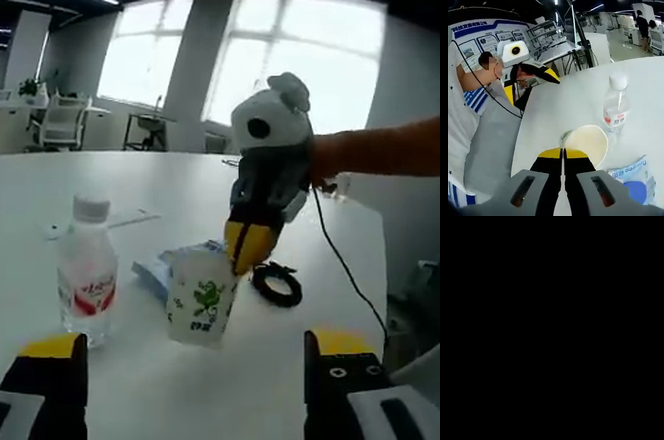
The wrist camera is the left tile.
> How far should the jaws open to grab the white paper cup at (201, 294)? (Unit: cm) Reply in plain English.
Approximately 5.8 cm.
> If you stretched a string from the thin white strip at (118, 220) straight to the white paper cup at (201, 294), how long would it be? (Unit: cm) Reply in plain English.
I'd say 39.2 cm.
